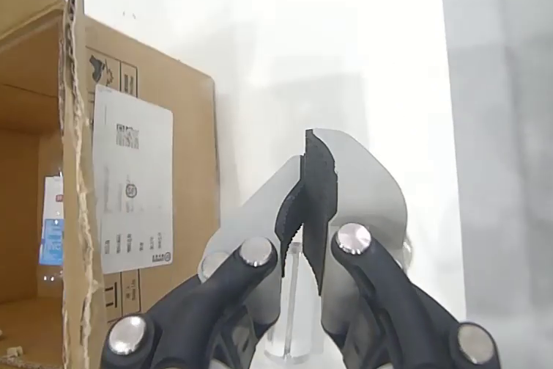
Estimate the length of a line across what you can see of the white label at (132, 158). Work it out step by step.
Real size ≈ 12.8 cm
Opposite edges: (132, 96), (133, 268)
Size in pixels = √((133 - 132)² + (268 - 96)²) = 172 px
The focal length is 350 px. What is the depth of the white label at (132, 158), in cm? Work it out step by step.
Distance from the camera = focal length × real size / size in pixels = 350 × 12.8 / 172 = 26.0 cm
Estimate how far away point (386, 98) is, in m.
0.298
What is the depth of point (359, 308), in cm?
8.6
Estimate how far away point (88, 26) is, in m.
0.239
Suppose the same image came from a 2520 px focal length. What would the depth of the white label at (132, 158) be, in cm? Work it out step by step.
Distance from the camera = focal length × real size / size in pixels = 2520 × 12.8 / 172 = 187.5 cm
